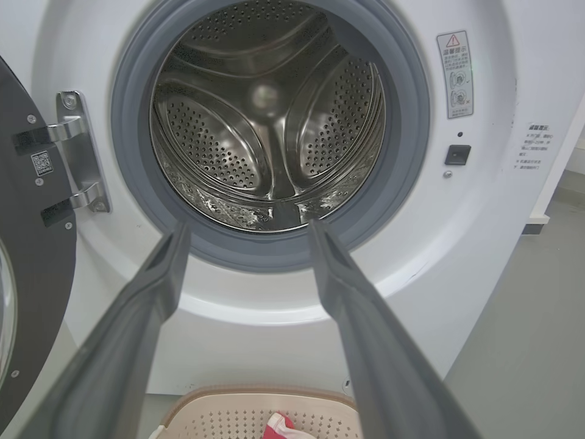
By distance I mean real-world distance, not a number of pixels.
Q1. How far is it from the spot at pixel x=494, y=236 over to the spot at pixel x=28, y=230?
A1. Approx. 49.7 centimeters

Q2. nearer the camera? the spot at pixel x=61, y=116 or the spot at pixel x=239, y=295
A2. The spot at pixel x=61, y=116

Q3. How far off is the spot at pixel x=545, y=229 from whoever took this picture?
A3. Approx. 119.3 centimeters

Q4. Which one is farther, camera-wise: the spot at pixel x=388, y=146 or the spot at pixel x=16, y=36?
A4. The spot at pixel x=388, y=146

